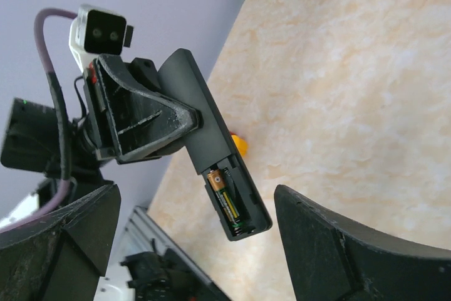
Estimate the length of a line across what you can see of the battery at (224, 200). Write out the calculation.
Real size ≈ 4.8 cm
Edge pixels: (211, 170), (239, 232)
Size in the image = √((239 − 211)² + (232 − 170)²) = 68 px
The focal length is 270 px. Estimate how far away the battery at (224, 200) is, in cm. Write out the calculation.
Distance = focal length × real size ÷ size in the image = 270 × 4.8 ÷ 68 = 19.1 cm
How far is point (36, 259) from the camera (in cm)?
7.3
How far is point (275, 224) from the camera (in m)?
0.472
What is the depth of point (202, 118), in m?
0.200
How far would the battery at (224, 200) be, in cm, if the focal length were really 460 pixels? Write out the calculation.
Distance = focal length × real size ÷ size in the image = 460 × 4.8 ÷ 68 = 32.5 cm
